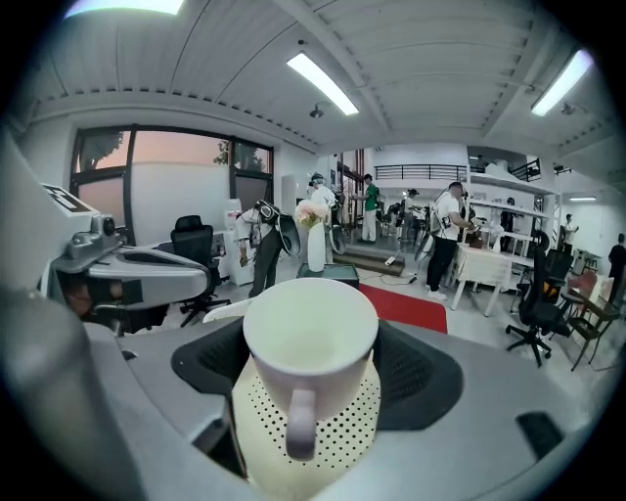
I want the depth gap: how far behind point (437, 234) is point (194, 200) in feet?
1.5 feet

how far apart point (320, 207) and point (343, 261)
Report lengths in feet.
8.3 feet

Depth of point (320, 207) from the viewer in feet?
1.7 feet

